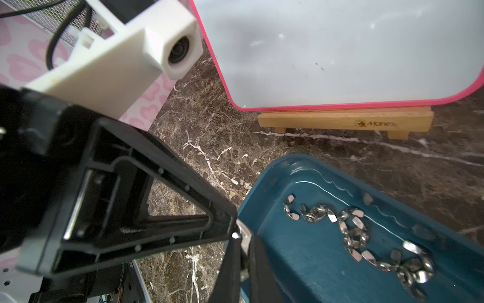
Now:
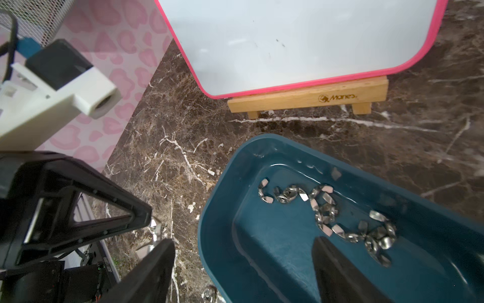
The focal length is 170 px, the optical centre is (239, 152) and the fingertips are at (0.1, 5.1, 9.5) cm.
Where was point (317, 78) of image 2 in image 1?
[354, 101]
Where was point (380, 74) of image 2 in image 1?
[424, 104]
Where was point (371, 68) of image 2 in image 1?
[414, 97]
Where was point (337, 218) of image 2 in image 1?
[367, 244]
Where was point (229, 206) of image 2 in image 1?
[254, 218]
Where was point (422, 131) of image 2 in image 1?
[465, 164]
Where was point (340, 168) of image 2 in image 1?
[373, 195]
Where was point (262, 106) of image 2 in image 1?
[294, 124]
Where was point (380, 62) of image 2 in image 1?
[425, 93]
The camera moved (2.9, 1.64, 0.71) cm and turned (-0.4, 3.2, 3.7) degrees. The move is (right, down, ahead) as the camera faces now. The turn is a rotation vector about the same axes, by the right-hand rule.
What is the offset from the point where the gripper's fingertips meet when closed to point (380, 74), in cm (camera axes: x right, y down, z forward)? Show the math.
In image 1: (424, 104)
Lens distortion: small
Corrected for the turn = (424, 104) rotated by (0.4, -3.2, -3.7) degrees = (402, 94)
Shift in x = 402 - 380 = 22 px
Pixels from centre = 402 - 239 = 163 px
Depth = (focal length · move right - pixels from centre · move ahead) / shift = (170 · 2.9 - 163 · 0.71) / 22 = (493 - 115.73) / 22 = 377.27 / 22 = 17.1 cm
Right of the camera ≈ 14.3 cm
Down from the camera ≈ -7.3 cm
From the fingertips = (right, down, depth) - fingertips = (14.3, -7.3, 17.1) - (0.1, 5.1, 9.5) = (14.2, -12.4, 7.6) cm
Is that point where the fingertips would close? no
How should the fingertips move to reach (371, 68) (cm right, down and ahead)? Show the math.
In image 1: (414, 97)
Lens distortion: small
Corrected for the turn = (414, 97) rotated by (0.4, -3.2, -3.7) degrees = (392, 88)
Shift in x = 392 - 371 = 21 px
Pixels from centre = 392 - 239 = 153 px
Depth = (focal length · move right - pixels from centre · move ahead) / shift = (170 · 2.9 - 153 · 0.71) / 21 = (493 - 108.63) / 21 = 384.37 / 21 = 18.3 cm
Right of the camera ≈ 14.3 cm
Down from the camera ≈ -8.5 cm
From the fingertips = (right, down, depth) - fingertips = (14.3, -8.5, 18.3) - (0.1, 5.1, 9.5) = (14.2, -13.6, 8.8) cm
Is that point where the fingertips would close? no
